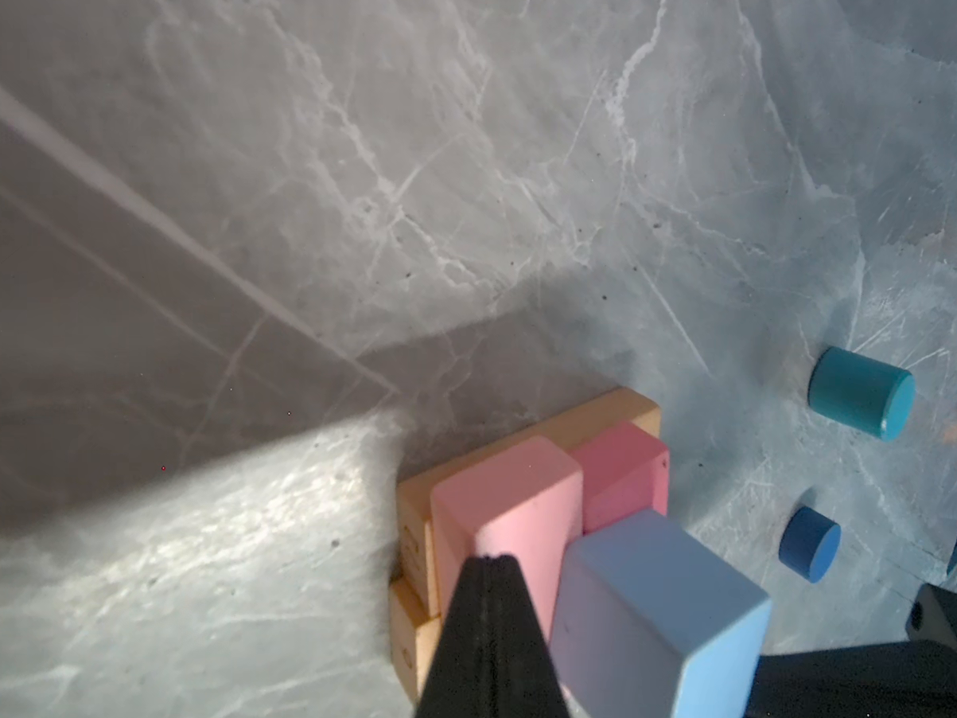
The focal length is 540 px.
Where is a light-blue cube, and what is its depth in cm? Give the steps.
Position in the image: (662, 617)
Edge pixels: (591, 717), (715, 554)
Size in pixels = √((715 − 591)² + (717 − 554)²) = 205 px
Actual size ≈ 4.0 cm
Distance = focal length × actual size / size in pixels = 540 × 4.0 / 205 = 10.5 cm
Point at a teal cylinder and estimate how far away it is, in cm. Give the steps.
Position in the image: (857, 388)
Edge pixels: (849, 425), (874, 360)
Size in pixels = √((874 − 849)² + (425 − 360)²) = 70 px
Actual size ≈ 2.8 cm
Distance = focal length × actual size / size in pixels = 540 × 2.8 / 70 = 21.6 cm
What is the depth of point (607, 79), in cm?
13.0
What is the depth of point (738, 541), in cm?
23.7
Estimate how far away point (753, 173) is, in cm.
17.7
